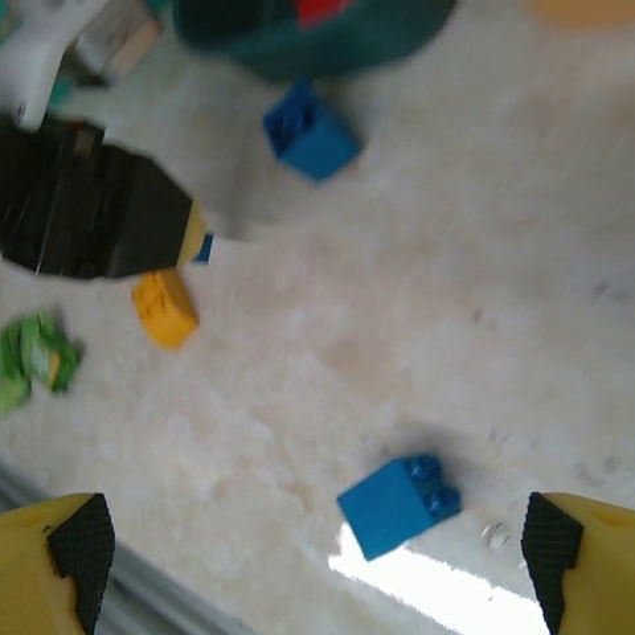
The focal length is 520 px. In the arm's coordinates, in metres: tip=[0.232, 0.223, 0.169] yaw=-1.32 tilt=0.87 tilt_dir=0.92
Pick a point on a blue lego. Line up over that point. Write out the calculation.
Blue lego: at (397, 503)
Going straight down, the gripper lands at: (539, 463)
Gap right in the picture ≈ -0.052 m
Gap up in the picture ≈ -0.016 m
Picture right, in the arm's axes = (cos(yaw), sin(yaw)) = (cos(-1.32), sin(-1.32)) = (0.248, -0.969)
Picture up, in the arm's axes = (-sin(yaw), cos(yaw)) = (0.969, 0.248)
Move = gap right × picture right + gap up × picture up = -0.052 × (0.248, -0.969) + (-0.016) × (0.969, 0.248) = (-0.028, 0.046) m
Target = tip + move = (0.232, 0.223) + (-0.028, 0.046) = (0.204, 0.269) m
Distance to move = √((-0.028)² + 0.046²) = 0.054 m
Lined up before the move (within 0.02 m)? 0.054 ≥ 0.02, so no
